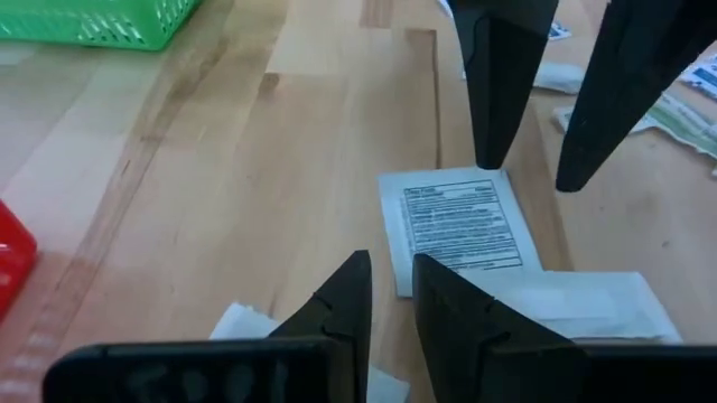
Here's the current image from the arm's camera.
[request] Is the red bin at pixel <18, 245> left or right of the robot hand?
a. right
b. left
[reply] b
